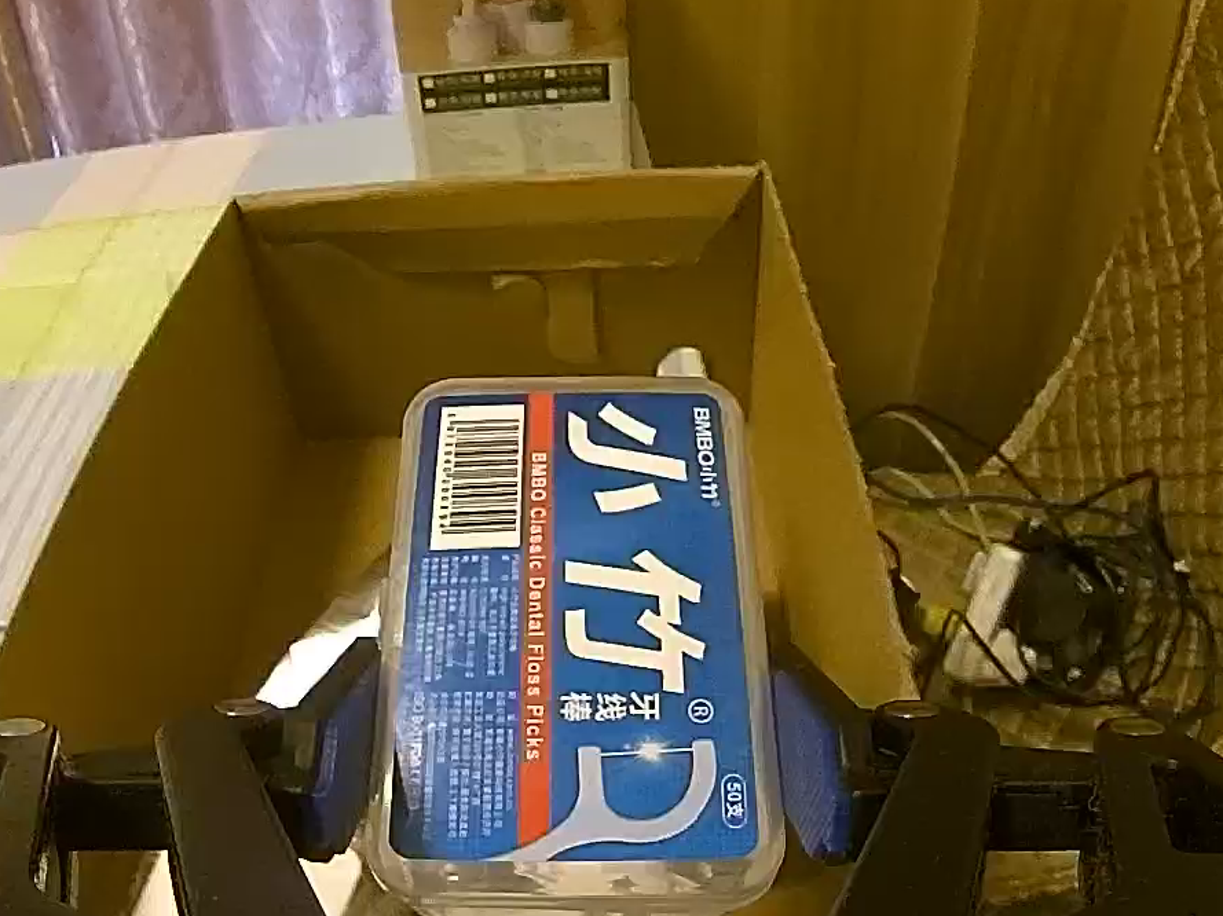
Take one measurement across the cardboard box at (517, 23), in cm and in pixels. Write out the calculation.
Real size ≈ 12.7 cm
Opposite edges: (395, 29), (625, 18)
Size in the image = √((625 - 395)² + (29 - 18)²) = 230 px
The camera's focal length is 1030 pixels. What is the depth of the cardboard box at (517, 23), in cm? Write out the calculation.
Distance = focal length · real size / size in the image = 1030 · 12.7 / 230 = 56.9 cm
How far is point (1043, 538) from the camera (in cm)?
73.6
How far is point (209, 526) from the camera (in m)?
0.356
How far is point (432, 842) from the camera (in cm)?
11.0
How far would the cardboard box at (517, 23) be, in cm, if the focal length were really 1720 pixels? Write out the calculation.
Distance = focal length · real size / size in the image = 1720 · 12.7 / 230 = 95.0 cm
